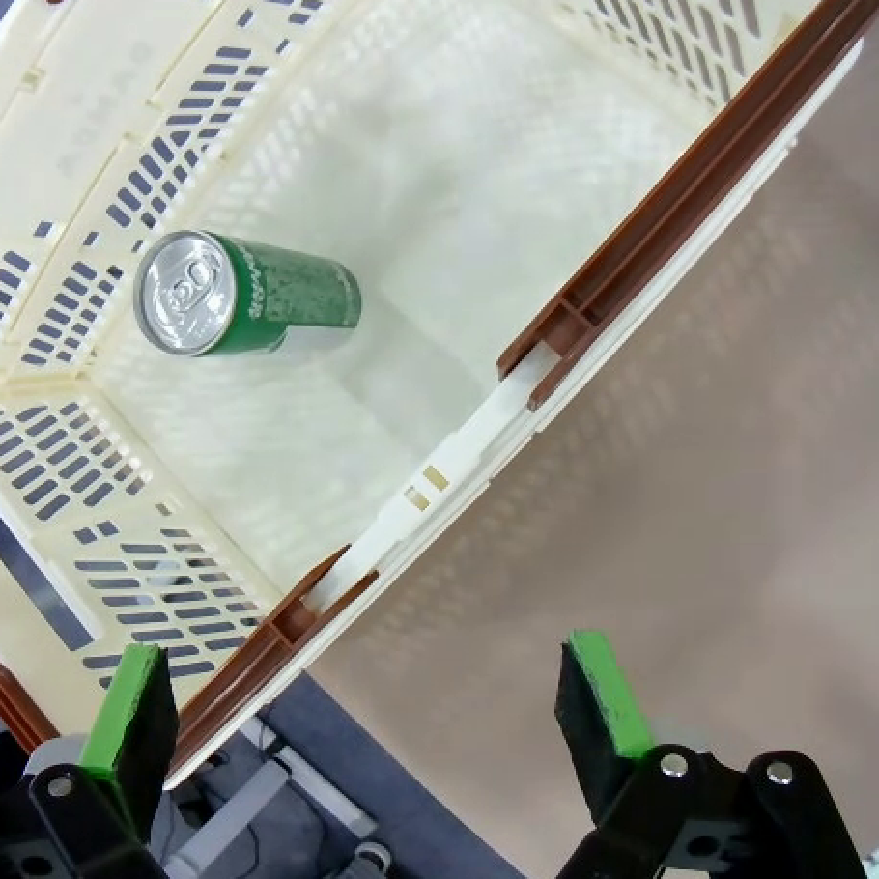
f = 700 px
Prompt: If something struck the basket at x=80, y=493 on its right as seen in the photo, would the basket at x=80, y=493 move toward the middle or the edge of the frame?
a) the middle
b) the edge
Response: b

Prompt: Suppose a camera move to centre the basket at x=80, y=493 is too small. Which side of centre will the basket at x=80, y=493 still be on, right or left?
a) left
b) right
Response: a

